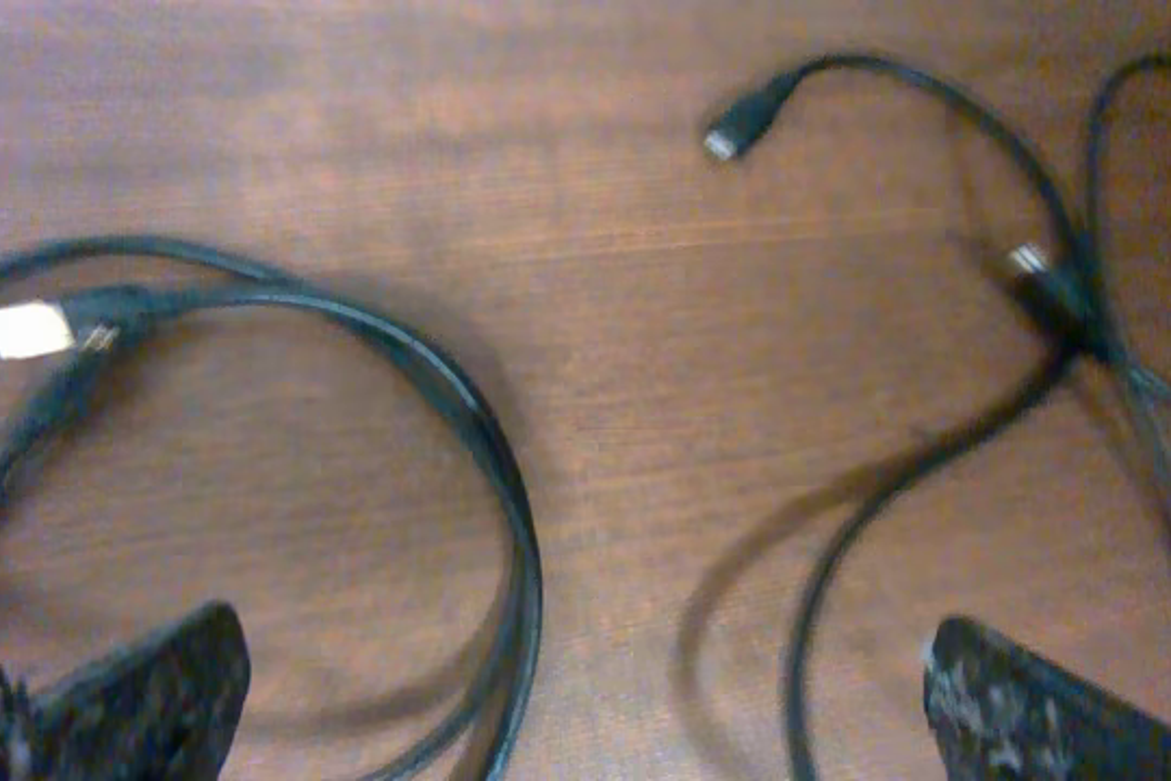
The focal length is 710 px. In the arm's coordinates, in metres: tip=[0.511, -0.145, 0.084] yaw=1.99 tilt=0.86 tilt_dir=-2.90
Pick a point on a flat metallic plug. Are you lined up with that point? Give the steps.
Flat metallic plug: pixel (27, 328)
Going straight down, the gripper lands at: (524, 668)
Offset right in the image ≈ -0.134 m
Offset up in the image ≈ 0.080 m
Image right, in the arm's axes = (cos(yaw), sin(yaw)) = (cos(1.99), sin(1.99)) = (-0.407, 0.913)
Image up, in the arm's axes = (-sin(yaw), cos(yaw)) = (-0.913, -0.407)
Move = offset right × image right + offset up × image up = -0.134 × (-0.407, 0.913) + 0.080 × (-0.913, -0.407) = (-0.019, -0.155) m
New position = tip + move = (0.511, -0.145) + (-0.019, -0.155) = (0.492, -0.300) m
Distance to move = √((-0.019)² + (-0.155)²) = 0.156 m
Lined up (within 0.02 m)? 0.156 ≥ 0.02, so no
